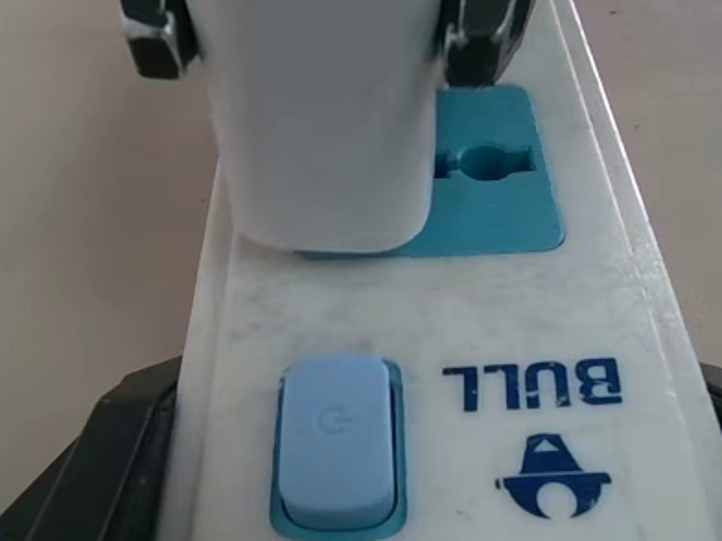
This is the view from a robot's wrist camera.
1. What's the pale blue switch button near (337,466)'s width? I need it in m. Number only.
0.011
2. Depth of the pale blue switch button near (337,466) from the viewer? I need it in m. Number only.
0.071
